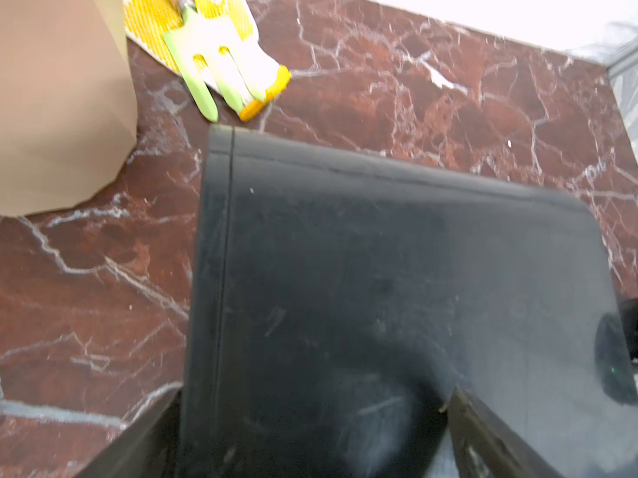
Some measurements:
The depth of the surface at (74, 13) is 119 millimetres.
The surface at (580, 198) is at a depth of 460 millimetres.
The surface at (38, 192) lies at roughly 186 millimetres from the camera.
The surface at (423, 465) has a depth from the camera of 89 millimetres.
